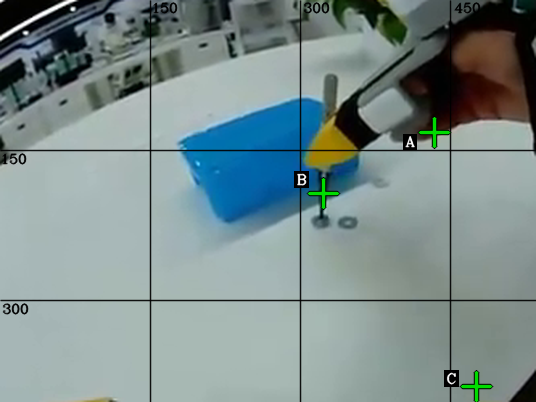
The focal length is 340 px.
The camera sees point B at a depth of 27.9 cm.
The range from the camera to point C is 14.1 cm.
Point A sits 22.5 cm from the camera.
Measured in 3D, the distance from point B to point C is 18.7 cm.
